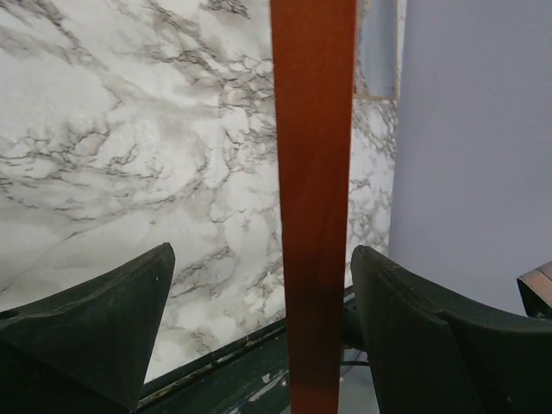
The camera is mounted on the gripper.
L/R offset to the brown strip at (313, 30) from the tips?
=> Roughly 14 mm right.
